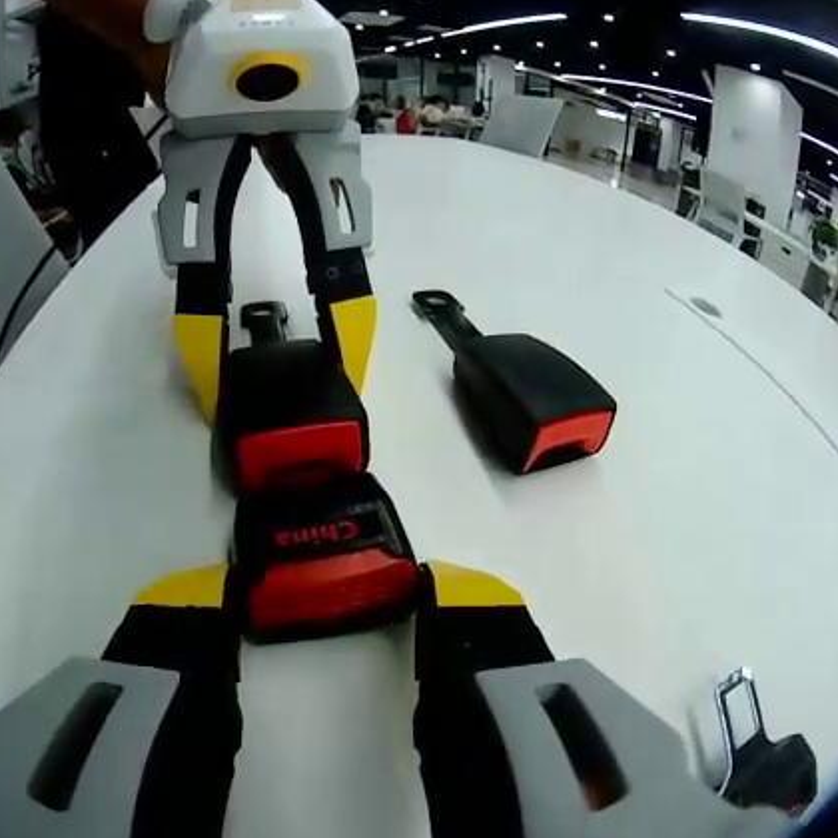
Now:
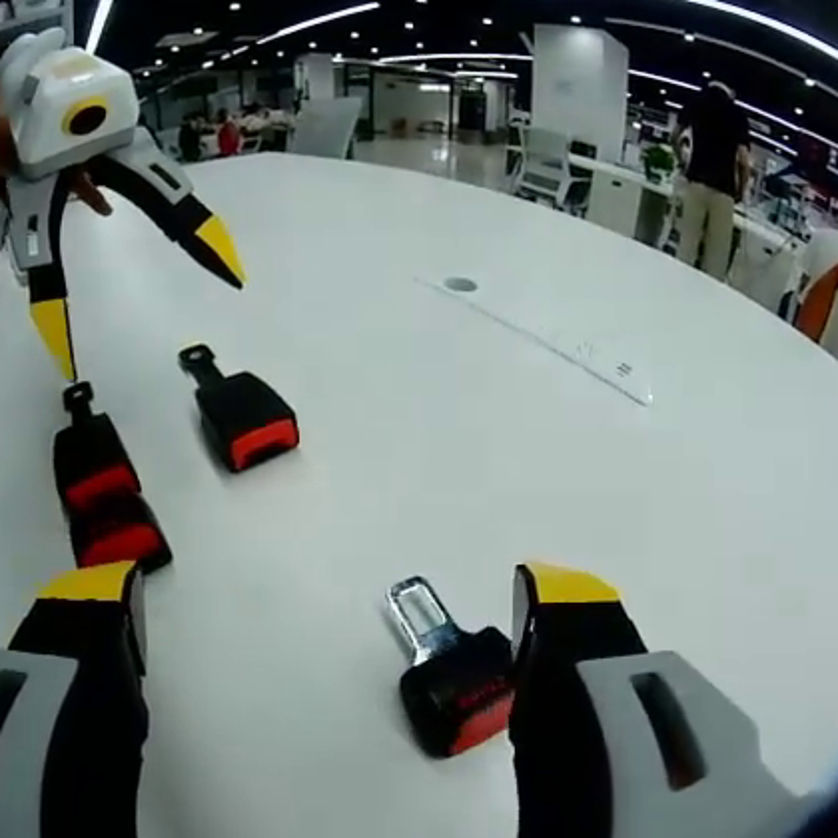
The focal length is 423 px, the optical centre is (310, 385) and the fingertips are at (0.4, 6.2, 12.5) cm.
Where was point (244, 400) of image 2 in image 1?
[546, 373]
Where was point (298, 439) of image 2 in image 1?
[602, 445]
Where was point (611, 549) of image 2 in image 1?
out of view
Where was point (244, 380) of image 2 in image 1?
[527, 344]
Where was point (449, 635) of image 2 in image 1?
out of view
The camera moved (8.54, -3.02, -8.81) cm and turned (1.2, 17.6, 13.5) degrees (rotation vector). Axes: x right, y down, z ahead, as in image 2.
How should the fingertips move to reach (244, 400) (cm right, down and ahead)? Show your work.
Match in image 1: (546, 373)
Lens distortion: too large to triangulate
Depth: about 27.1 cm
Right of the camera = (x - centre x) * depth / focal length = (244 - 310) * 27.1 / 423 = -4.2 cm
Down from the camera = (y - centre y) * depth / focal length = (400 - 385) * 27.1 / 423 = 1.0 cm
Offset = (right, down, depth) - fingertips = (-4.2, 1.0, 27.1) - (0.4, 6.2, 12.5) = (-4.6, -5.2, 14.6) cm
Is that point where the fingertips would close? no
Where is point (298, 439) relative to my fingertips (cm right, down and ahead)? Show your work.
Match in image 1: (602, 445)
Lens distortion: too large to triangulate
Depth: about 27.0 cm
Right of the camera = (x - centre x) * depth / focal length = (298 - 310) * 27.0 / 423 = -0.8 cm
Down from the camera = (y - centre y) * depth / focal length = (439 - 385) * 27.0 / 423 = 3.4 cm
Offset = (right, down, depth) - fingertips = (-0.8, 3.4, 27.0) - (0.4, 6.2, 12.5) = (-1.2, -2.8, 14.5) cm
Is that point where the fingertips would close? no
